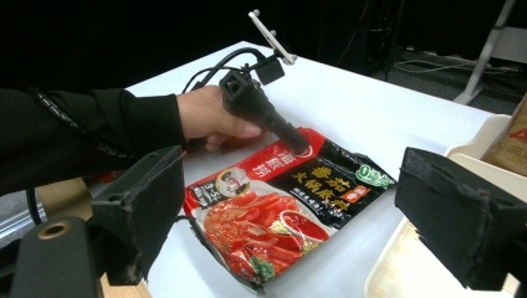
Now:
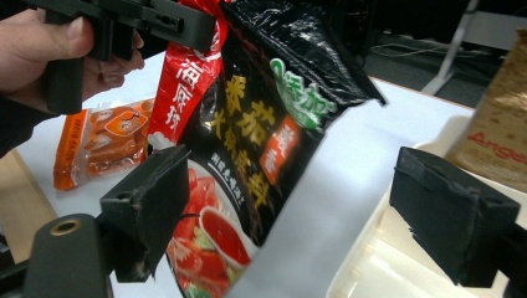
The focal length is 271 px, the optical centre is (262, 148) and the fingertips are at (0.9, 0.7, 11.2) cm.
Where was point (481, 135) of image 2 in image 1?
[524, 132]
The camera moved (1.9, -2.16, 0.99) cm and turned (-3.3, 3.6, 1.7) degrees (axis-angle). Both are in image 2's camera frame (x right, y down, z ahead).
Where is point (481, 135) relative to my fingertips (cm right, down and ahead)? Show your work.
Match in image 1: (524, 132)
Lens distortion: small
Without the rotation = (524, 132) rotated by (3.3, -3.6, -1.7) degrees = (493, 110)
Disparity in y = 110 - 135 = -25 px
Pixels from centre = 110 - 148 = -38 px
Depth = (focal length · move down - pixels from centre · move ahead) / disparity = (271 · (-2.16) - (-38) · 0.99) / (-25) = (-585.36 - (-37.62)) / (-25) = -547.74 / (-25) = 21.9 cm
Right of the camera ≈ 17.9 cm
Down from the camera ≈ -1.0 cm
From the fingertips = (right, down, depth) - fingertips = (17.9, -1.0, 21.9) - (0.9, 0.7, 11.2) = (17.0, -1.7, 10.7) cm
Between the fingers? no
